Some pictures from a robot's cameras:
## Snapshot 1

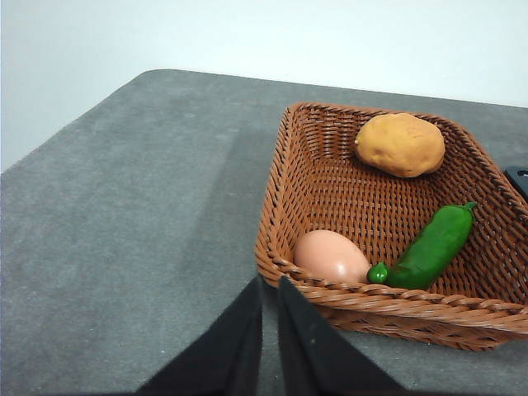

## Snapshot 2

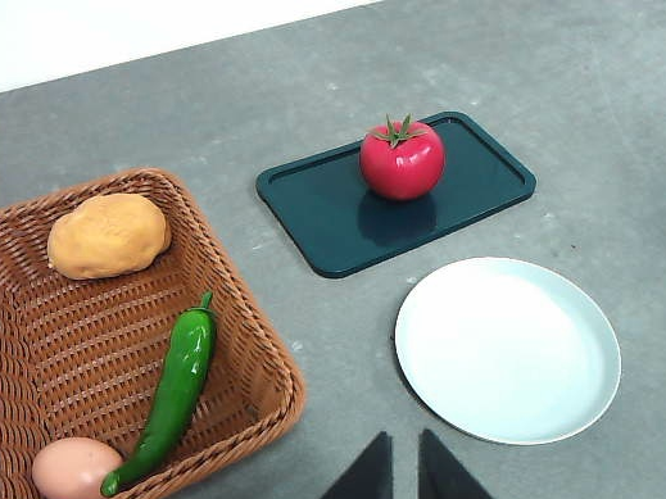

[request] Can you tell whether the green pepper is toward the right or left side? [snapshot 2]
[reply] Left.
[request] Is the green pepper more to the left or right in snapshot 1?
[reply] Right.
